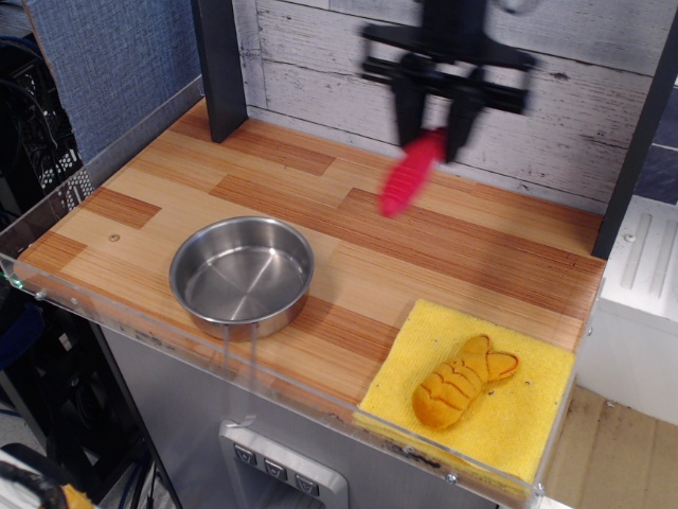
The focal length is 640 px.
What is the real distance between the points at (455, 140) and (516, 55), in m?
0.056
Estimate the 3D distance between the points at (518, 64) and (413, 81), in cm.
5.7
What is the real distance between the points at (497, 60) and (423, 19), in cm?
4.5
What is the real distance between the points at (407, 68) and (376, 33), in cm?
2.7
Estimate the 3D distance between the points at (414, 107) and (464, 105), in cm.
3.1
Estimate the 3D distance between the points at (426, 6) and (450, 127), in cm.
6.7
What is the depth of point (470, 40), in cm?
34.0
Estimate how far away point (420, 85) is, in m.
0.362
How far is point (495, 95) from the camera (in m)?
0.352
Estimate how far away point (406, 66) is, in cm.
36.4
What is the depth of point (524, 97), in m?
0.347
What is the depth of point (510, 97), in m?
0.349
